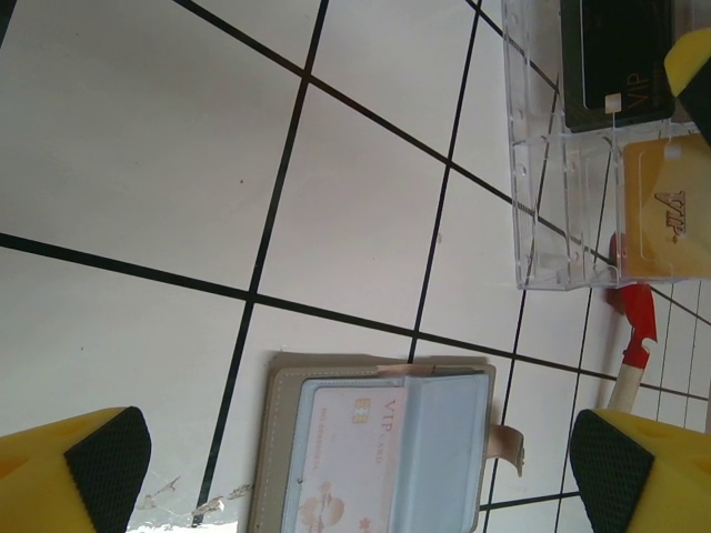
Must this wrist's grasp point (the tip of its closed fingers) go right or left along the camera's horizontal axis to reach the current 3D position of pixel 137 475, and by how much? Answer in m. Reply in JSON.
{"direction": "left", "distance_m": 0.046}

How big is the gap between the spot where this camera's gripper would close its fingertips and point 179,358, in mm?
96

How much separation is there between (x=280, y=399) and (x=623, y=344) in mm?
369

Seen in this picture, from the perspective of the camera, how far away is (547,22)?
0.284 meters

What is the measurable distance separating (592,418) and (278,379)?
123 millimetres

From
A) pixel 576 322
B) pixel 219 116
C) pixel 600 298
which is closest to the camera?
pixel 219 116

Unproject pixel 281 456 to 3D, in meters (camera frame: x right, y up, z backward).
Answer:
(-0.030, -0.078, -0.183)

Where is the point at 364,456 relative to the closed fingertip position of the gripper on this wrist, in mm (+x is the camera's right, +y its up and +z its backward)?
(4, -55, -114)

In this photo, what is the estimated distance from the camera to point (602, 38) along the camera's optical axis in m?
0.264

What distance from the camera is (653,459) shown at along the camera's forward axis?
0.226 feet

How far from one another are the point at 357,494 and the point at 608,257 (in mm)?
308

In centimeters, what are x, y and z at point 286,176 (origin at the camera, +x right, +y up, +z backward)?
(-2.9, 4.0, -18.8)

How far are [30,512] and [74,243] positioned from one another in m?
0.101

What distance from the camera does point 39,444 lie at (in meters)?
0.073

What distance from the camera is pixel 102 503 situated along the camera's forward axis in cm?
7.9

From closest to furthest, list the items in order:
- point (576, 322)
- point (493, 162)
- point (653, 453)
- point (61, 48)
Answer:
point (653, 453)
point (61, 48)
point (493, 162)
point (576, 322)

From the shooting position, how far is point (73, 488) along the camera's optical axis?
7.1 centimetres

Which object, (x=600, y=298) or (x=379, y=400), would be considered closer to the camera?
(x=379, y=400)

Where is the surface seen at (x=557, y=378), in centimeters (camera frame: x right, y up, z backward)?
(15.7, -8.4, -33.7)

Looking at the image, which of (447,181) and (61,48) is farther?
(447,181)

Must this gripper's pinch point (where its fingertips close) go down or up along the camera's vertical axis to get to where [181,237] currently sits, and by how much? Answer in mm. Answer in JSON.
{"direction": "up", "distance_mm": 46}

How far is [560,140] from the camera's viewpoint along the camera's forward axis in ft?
1.025

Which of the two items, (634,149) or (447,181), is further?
(634,149)

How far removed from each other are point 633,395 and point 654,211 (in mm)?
172

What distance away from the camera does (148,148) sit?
154mm

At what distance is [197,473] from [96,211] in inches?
4.10

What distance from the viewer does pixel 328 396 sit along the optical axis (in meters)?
0.195
